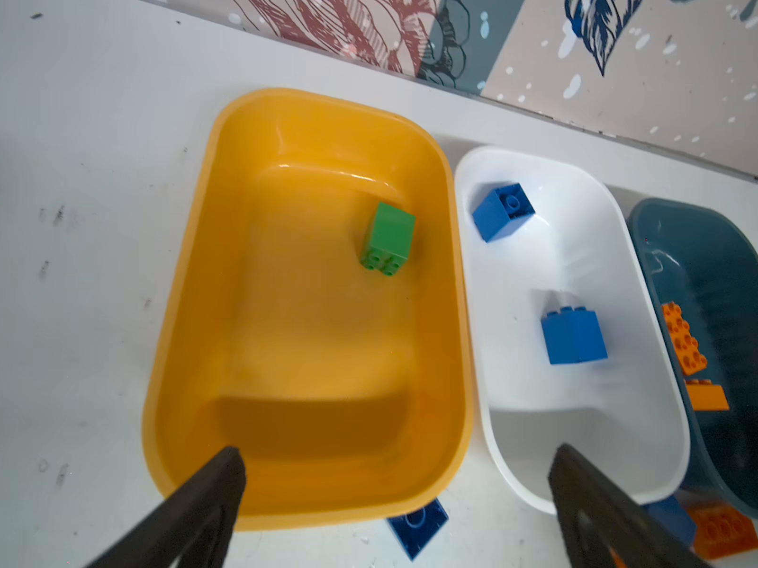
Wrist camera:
Is the blue brick seen at (502, 211) inside a full-height crop that spans from the image's left edge to the gripper?
Answer: no
Should someone behind the camera, looking the same way, grab the blue brick seen at (502, 211) with their right or left hand to avoid reaching across their body?
Answer: right
